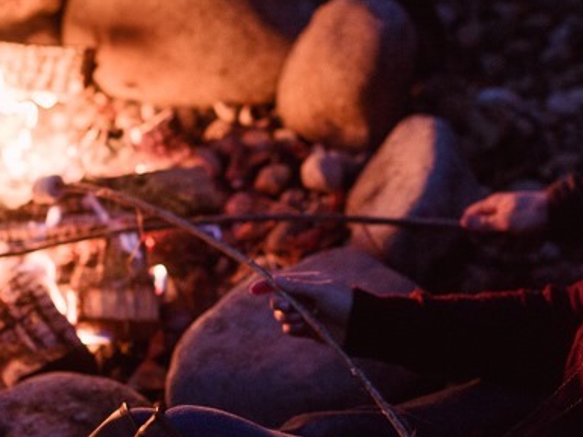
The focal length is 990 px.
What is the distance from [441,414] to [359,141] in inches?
73.8

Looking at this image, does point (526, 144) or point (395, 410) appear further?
point (526, 144)

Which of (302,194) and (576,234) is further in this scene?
(302,194)

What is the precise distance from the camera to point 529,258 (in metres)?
4.20

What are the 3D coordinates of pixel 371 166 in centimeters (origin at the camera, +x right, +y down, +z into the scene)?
(36, -23, 441)

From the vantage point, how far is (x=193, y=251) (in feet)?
13.9

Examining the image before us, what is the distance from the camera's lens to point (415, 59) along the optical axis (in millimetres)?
4677

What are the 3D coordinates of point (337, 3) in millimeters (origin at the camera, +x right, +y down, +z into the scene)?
(213, -983, 4545)

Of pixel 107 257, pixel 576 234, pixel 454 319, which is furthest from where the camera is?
pixel 107 257

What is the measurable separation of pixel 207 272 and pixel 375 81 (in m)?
1.14

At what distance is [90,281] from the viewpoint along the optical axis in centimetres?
397

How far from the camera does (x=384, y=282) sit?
3.72 m

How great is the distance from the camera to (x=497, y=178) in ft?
15.5

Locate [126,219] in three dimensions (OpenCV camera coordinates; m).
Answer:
(-0.68, 0.00, 4.12)

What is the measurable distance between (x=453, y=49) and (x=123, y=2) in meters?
1.87

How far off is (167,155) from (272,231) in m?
0.74

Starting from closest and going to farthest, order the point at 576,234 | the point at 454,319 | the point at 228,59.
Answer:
the point at 454,319, the point at 576,234, the point at 228,59

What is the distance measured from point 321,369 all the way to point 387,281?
528mm

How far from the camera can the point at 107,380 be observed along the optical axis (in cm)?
350

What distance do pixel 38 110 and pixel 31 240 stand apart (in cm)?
94

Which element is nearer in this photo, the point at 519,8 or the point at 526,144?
the point at 526,144

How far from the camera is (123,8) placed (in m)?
4.84

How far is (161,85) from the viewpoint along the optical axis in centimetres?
491
